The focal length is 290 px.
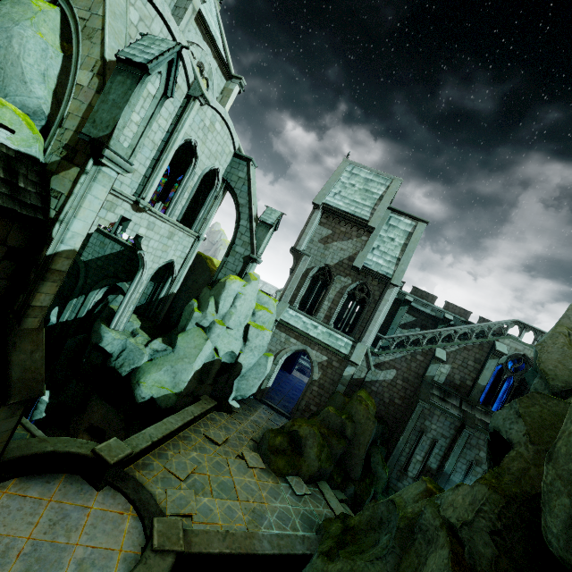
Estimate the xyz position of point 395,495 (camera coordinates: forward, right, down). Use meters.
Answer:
(9.54, 3.65, 6.99)

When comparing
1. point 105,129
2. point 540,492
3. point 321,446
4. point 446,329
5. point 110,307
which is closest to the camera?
point 540,492

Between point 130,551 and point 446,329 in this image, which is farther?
point 446,329

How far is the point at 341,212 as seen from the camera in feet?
75.2

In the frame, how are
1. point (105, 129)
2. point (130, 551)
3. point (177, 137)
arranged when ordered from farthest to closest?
point (177, 137) → point (130, 551) → point (105, 129)

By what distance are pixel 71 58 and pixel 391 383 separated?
2402cm

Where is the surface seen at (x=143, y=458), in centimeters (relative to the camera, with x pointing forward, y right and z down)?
(1135, -566, 686)

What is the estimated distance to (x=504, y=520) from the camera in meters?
5.94

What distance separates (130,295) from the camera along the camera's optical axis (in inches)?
667

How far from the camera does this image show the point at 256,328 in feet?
61.2

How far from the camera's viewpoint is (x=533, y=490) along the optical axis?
6.14 m

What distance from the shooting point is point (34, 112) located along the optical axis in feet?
26.2

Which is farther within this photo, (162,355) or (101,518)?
(162,355)

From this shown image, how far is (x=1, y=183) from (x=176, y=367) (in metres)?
11.6

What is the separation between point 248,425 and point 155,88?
56.6ft

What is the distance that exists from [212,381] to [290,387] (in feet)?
41.6

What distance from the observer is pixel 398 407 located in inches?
837

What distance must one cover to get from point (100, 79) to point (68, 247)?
15.0 feet

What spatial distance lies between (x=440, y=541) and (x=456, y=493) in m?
1.13

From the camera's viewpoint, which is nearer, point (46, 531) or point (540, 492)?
point (540, 492)

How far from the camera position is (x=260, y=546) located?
9.34 metres

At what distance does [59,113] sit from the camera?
311 inches

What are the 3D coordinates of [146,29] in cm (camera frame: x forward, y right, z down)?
(1137, -556, -1018)
